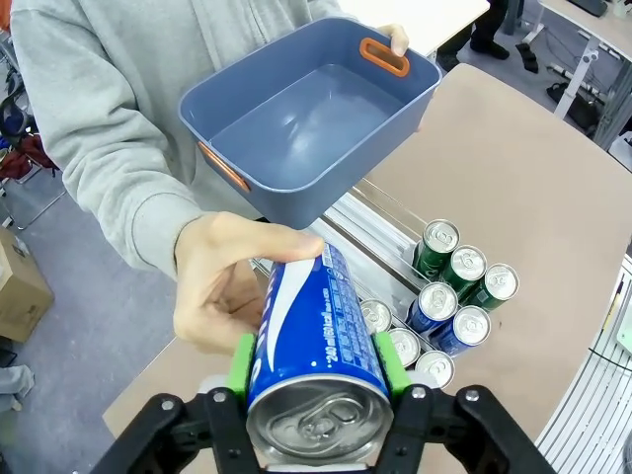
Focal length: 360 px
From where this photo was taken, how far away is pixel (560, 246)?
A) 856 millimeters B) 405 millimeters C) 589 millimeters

C

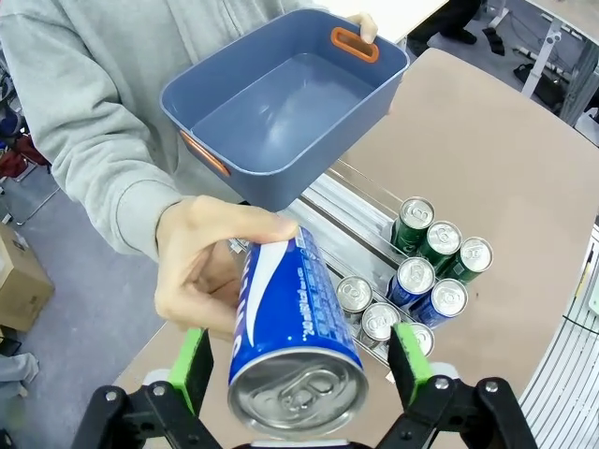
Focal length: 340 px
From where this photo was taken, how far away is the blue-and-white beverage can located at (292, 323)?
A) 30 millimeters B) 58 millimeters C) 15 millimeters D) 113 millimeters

D

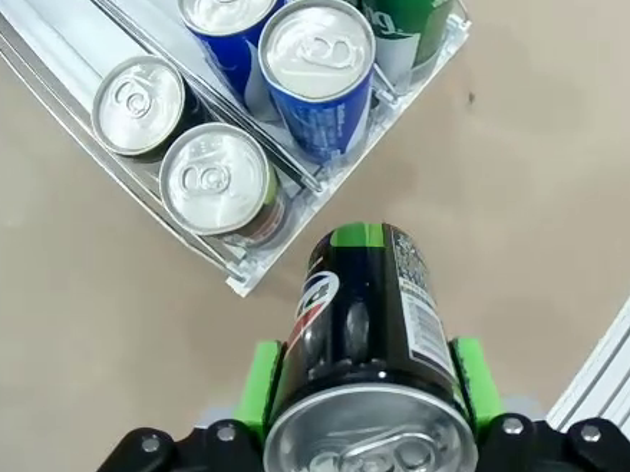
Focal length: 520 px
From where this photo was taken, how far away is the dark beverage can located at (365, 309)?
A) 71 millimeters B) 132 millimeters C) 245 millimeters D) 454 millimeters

B

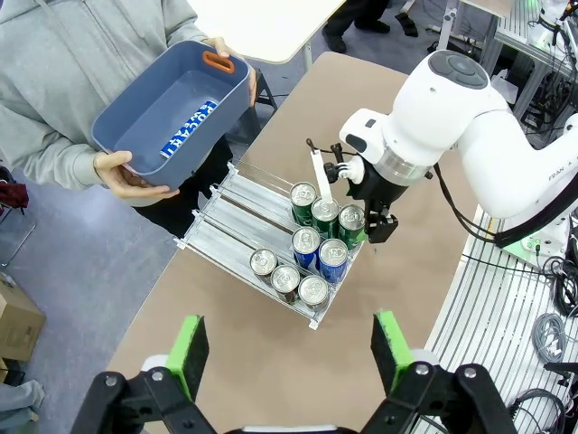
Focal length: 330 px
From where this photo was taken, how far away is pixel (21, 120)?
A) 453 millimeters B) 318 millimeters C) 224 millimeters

A

